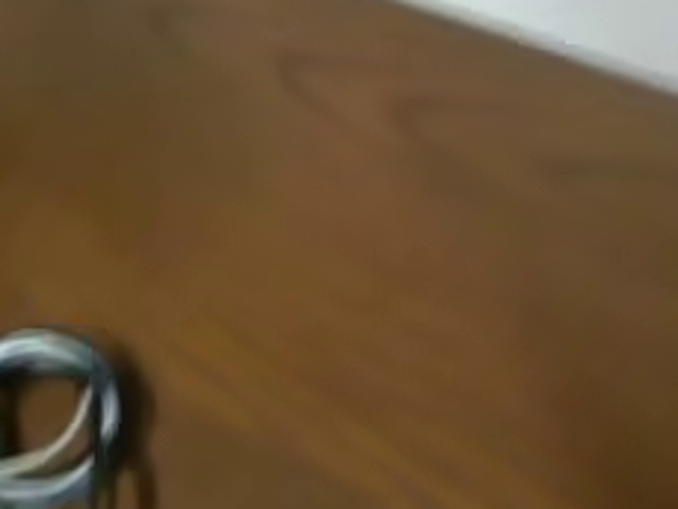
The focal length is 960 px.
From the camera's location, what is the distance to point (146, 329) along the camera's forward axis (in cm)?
52.5

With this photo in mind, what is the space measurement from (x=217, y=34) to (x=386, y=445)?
1.088 ft

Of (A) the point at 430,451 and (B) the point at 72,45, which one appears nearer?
(A) the point at 430,451

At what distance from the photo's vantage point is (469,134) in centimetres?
61.2

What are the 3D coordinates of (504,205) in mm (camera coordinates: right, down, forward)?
(97, -30, 577)

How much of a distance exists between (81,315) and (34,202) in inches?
3.67

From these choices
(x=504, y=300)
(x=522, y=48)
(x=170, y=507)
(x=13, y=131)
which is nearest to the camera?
(x=170, y=507)

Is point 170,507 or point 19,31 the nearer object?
point 170,507

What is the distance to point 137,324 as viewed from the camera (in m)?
0.528

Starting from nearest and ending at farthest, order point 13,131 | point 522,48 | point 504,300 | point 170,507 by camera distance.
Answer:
point 170,507
point 504,300
point 13,131
point 522,48

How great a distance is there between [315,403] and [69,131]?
25.6 cm

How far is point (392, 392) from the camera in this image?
504 millimetres

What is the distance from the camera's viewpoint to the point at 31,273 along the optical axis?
21.55 inches

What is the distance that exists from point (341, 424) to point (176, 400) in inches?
3.41

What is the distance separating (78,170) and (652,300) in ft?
1.141

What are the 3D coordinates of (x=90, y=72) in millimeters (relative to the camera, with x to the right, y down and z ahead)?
(-173, -126, 650)

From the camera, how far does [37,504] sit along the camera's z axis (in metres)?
0.461

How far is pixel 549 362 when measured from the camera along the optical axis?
51.4 cm

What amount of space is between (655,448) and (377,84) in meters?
0.289

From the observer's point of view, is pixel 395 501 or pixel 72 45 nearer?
pixel 395 501

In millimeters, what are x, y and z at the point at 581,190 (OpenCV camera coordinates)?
(144, -39, 583)

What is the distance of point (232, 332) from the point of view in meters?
0.524

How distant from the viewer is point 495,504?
468 mm
